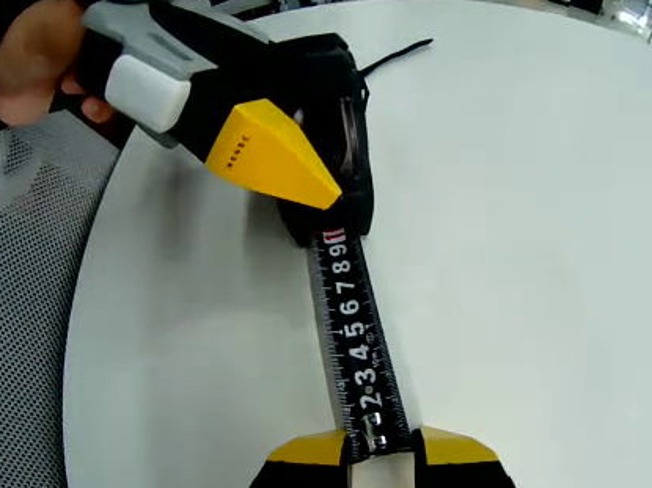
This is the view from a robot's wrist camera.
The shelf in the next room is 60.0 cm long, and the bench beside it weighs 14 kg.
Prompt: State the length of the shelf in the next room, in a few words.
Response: 60.0 cm

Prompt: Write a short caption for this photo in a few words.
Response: Pulling out a black tape measure

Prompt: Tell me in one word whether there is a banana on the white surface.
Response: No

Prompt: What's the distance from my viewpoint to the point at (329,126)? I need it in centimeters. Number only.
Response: 13.3

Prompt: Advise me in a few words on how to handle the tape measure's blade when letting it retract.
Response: Guide it back slowly.

